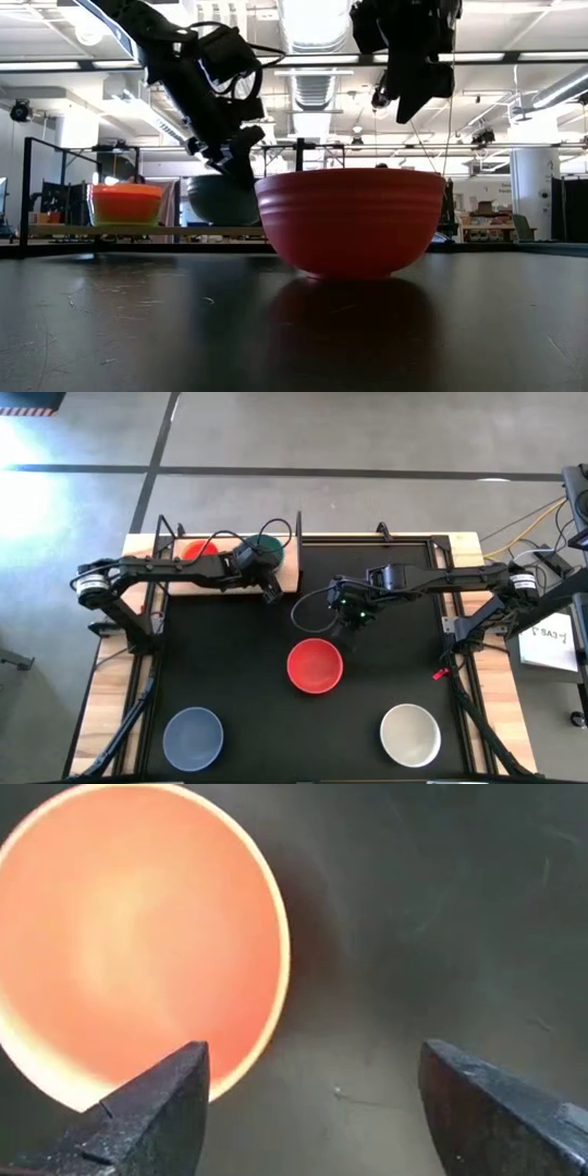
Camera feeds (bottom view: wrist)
Q: What advance is still needed to bring the fingertips level with the red bowl @ (131, 940) in mm? Roughly is fine. Answer in a sentence.
A: The forward distance from the fingertips along the approach axis to the red bowl @ (131, 940) is 180 mm.
Q: Which direction and how far sideways to align the fingertips with the red bowl @ (131, 940) in mm? Roughly is fine. Answer in a sentence.
A: The left-right offset of the red bowl @ (131, 940) with respect to the end effector is 96 mm left.
